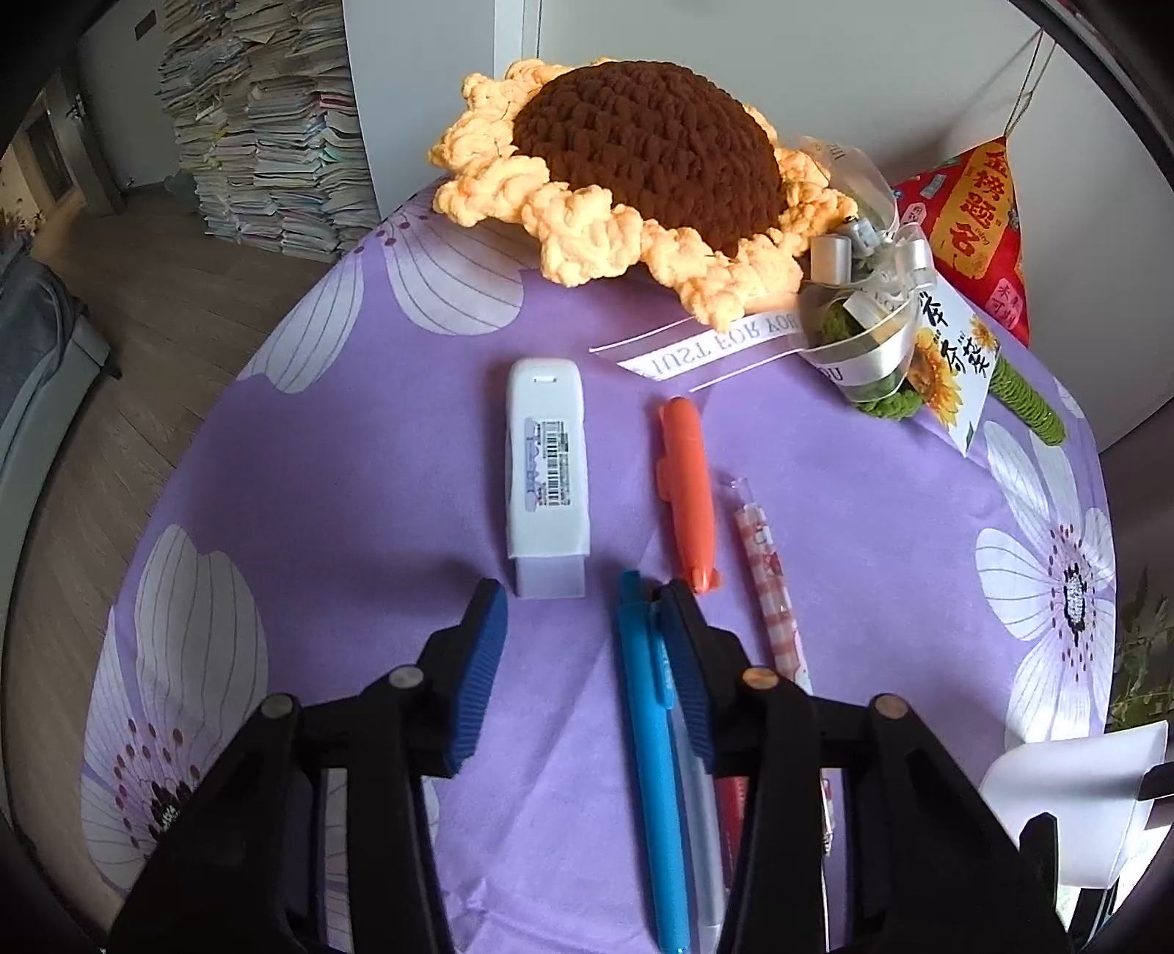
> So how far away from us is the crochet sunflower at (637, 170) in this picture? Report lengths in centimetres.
13.5 cm
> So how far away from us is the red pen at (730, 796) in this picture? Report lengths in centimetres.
10.3 cm
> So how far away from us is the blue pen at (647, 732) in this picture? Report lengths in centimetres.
10.8 cm
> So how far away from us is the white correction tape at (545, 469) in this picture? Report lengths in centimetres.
12.9 cm
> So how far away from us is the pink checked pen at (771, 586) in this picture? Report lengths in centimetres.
13.0 cm
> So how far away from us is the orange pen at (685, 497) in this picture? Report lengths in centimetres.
13.7 cm
